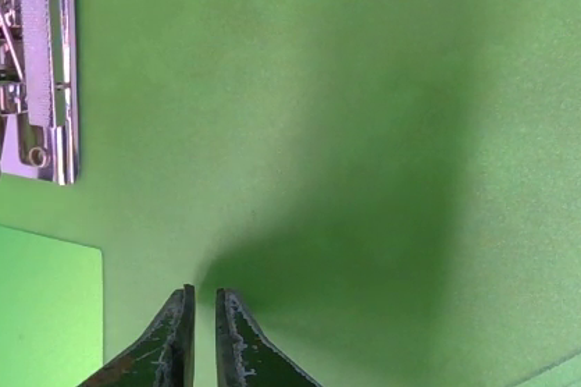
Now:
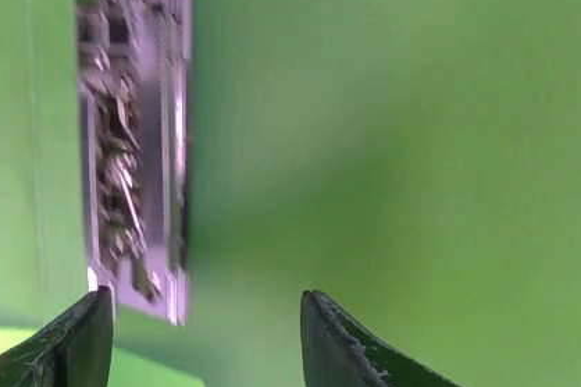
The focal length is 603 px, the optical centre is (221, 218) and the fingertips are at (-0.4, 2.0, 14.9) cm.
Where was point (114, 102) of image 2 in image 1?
out of view
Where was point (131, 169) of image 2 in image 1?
[11, 11]
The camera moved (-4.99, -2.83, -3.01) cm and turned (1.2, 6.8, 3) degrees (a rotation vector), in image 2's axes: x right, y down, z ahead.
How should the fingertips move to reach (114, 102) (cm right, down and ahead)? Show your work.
Match in image 1: out of view, so can't triangulate
Depth ≈ 16.5 cm
Right of the camera = (x - centre x) * depth / focal length = (114 - 221) * 16.5 / 603 = -2.9 cm
Down from the camera = (y - centre y) * depth / focal length = (102 - 218) * 16.5 / 603 = -3.2 cm
Offset = (right, down, depth) - fingertips = (-2.9, -3.2, 16.5) - (-0.4, 2.0, 14.9) = (-2.5, -5.2, 1.6) cm
Between the fingers? no
